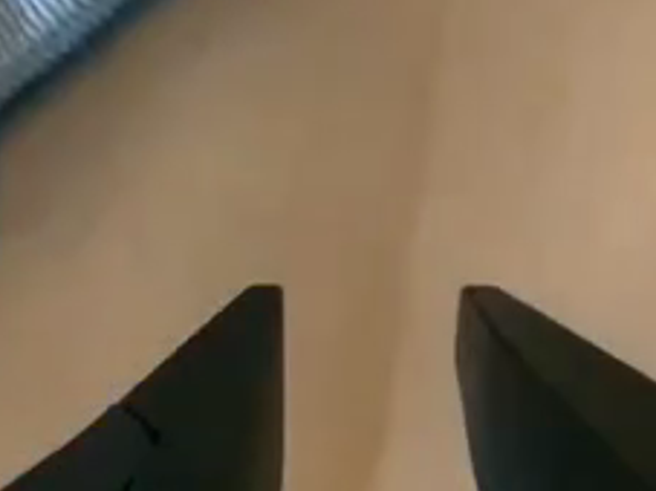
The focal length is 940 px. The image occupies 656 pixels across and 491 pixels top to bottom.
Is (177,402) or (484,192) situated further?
(484,192)

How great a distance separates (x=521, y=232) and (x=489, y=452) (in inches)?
3.04

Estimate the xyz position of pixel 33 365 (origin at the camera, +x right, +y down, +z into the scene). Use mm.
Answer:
(-52, 21, 164)

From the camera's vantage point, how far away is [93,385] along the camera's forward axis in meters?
0.165

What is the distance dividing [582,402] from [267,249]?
0.313ft

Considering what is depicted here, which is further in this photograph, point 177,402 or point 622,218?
point 622,218

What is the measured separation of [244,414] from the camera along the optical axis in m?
0.075

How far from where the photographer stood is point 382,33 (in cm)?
16.7

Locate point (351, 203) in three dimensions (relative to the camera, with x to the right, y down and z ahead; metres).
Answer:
(0.004, -0.008, 0.167)

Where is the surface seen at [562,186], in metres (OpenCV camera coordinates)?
(0.041, -0.011, 0.168)

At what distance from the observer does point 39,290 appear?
16.5 cm

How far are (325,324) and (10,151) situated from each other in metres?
0.064

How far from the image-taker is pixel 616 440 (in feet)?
0.232

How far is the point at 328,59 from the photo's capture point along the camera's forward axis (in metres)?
0.167

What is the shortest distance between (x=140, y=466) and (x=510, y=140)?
11.7 centimetres

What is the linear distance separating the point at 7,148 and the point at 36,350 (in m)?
0.036

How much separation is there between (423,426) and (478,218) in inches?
1.48

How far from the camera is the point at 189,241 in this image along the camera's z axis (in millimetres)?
166

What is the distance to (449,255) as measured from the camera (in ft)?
0.548

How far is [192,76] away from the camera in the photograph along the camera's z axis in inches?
6.54

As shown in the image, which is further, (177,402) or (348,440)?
(348,440)
